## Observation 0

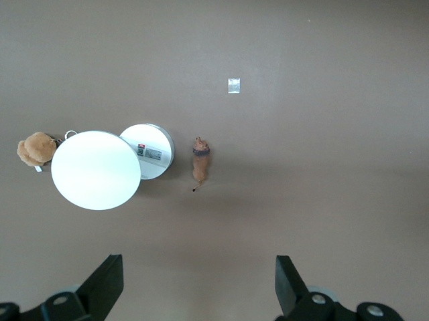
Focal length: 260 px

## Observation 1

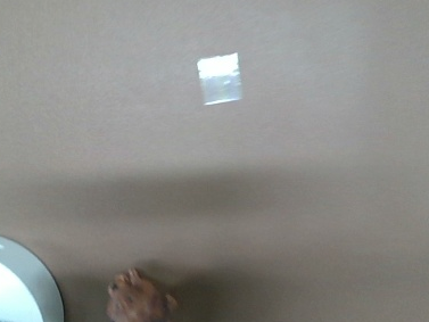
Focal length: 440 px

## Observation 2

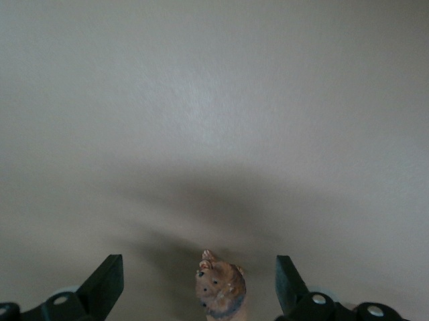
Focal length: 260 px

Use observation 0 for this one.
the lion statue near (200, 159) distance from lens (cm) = 51.5
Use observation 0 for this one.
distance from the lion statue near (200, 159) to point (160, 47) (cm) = 24.6
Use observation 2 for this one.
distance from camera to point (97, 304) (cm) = 11.9
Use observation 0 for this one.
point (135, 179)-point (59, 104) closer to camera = point (135, 179)
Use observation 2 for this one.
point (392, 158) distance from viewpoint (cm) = 22.4
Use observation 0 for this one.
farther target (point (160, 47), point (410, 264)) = point (410, 264)
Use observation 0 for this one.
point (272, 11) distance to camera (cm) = 51.0
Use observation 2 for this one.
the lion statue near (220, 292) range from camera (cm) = 17.1
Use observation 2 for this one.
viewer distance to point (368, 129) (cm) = 22.2
